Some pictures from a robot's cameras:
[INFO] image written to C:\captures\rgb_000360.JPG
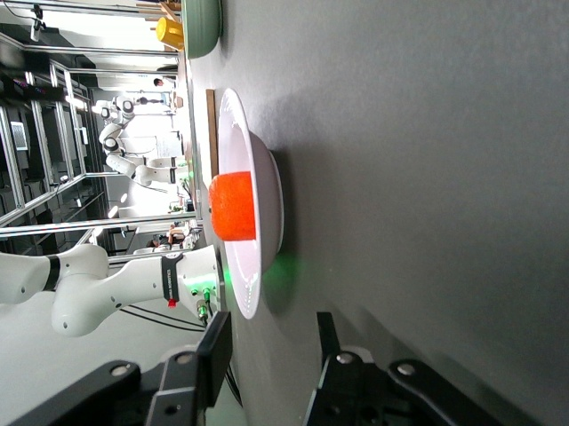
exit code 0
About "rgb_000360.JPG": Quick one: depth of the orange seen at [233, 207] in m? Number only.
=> 0.295
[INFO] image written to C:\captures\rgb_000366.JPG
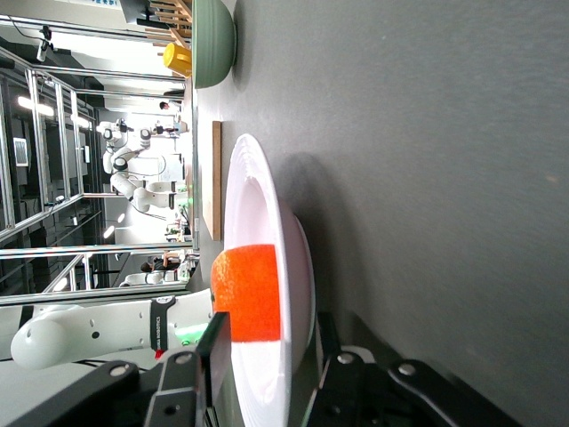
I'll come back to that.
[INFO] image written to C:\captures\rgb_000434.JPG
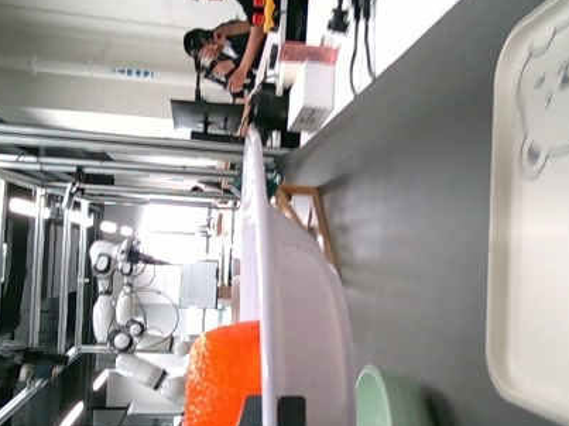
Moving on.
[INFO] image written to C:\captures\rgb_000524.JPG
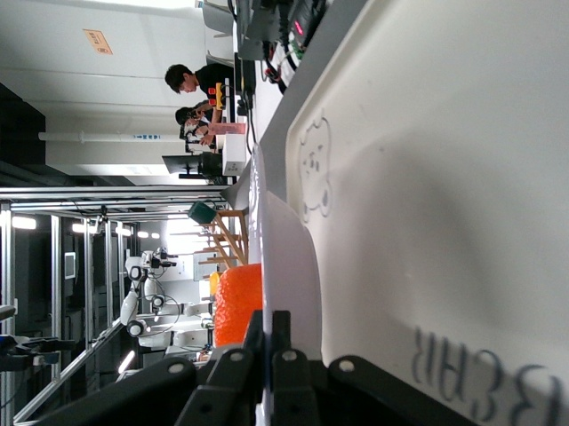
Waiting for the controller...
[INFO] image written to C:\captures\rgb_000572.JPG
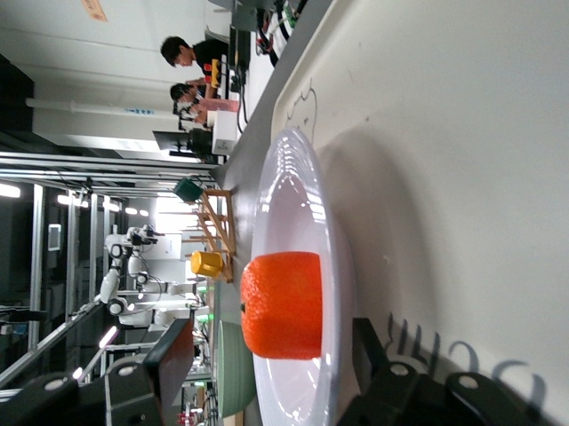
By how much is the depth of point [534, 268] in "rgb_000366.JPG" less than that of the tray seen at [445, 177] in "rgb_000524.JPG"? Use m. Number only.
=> 0.069
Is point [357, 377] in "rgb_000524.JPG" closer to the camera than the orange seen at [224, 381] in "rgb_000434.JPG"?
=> yes
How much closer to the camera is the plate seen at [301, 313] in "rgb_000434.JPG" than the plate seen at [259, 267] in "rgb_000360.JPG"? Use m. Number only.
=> 0.068
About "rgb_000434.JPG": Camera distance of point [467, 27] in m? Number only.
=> 0.510
